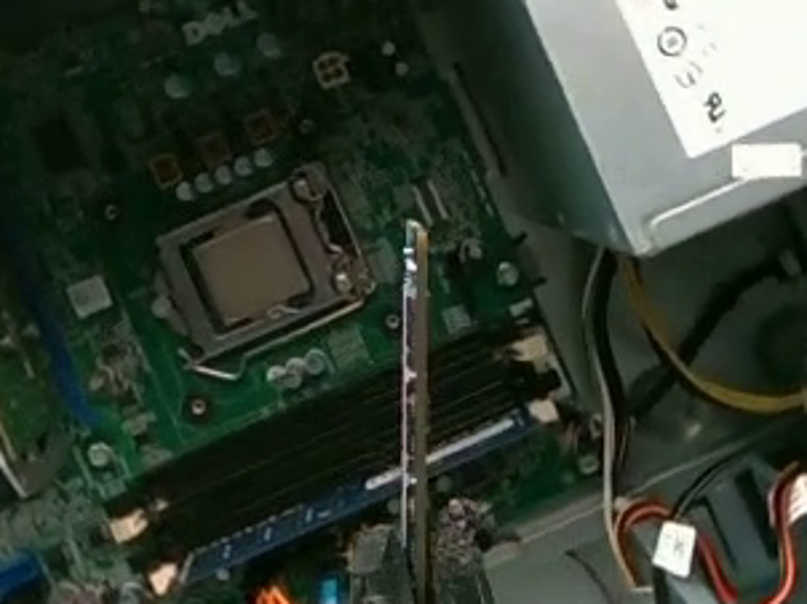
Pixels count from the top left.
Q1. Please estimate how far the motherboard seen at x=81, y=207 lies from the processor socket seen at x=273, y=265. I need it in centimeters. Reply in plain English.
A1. The vector from the motherboard seen at x=81, y=207 to the processor socket seen at x=273, y=265 has a length of 7.1 cm.

